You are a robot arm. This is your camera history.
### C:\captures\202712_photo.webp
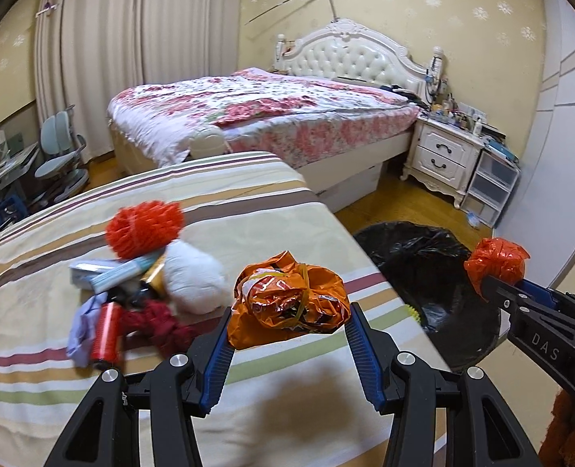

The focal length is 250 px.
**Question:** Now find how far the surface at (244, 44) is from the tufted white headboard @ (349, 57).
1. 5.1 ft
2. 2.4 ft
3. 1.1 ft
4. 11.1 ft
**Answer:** 1

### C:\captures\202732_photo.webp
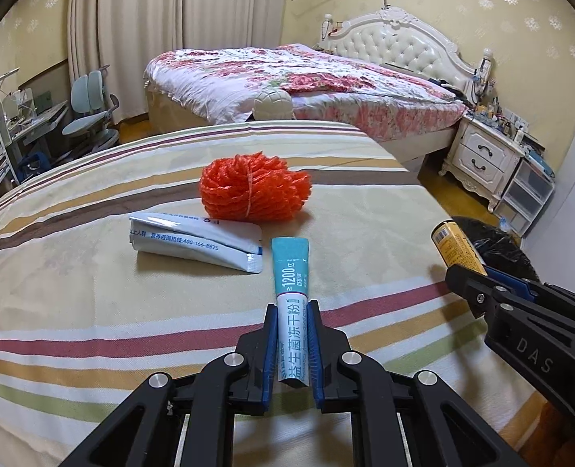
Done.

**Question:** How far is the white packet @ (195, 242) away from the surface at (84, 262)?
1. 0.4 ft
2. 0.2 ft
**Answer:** 1

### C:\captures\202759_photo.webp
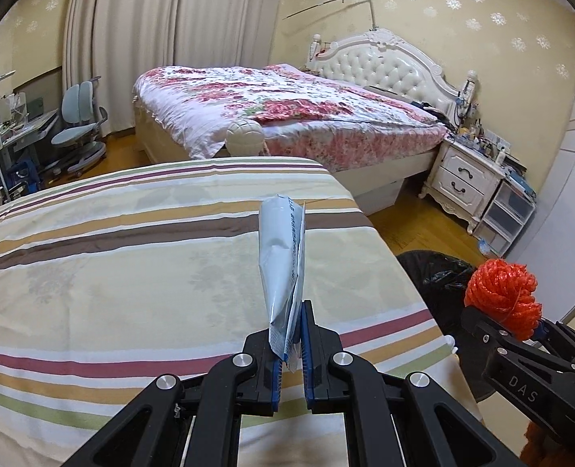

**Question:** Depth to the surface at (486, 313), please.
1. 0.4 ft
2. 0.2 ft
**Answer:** 1

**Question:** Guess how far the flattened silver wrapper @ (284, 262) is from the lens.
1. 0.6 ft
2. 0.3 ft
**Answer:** 2

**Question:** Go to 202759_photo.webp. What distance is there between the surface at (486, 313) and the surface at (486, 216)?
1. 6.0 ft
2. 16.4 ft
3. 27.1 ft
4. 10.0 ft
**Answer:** 1

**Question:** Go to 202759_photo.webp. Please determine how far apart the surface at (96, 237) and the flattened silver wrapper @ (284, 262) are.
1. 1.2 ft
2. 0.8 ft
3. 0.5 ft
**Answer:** 2

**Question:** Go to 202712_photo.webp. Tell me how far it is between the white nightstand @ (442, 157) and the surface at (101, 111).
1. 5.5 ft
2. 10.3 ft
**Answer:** 2

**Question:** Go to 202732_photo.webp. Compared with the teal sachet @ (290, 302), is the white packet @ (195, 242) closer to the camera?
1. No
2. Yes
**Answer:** 1

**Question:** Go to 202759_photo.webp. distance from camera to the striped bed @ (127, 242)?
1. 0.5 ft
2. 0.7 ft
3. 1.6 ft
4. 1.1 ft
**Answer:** 2

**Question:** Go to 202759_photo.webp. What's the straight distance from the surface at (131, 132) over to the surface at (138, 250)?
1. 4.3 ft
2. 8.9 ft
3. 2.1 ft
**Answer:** 2

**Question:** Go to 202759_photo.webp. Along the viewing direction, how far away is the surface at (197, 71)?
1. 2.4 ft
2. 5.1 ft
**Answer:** 2

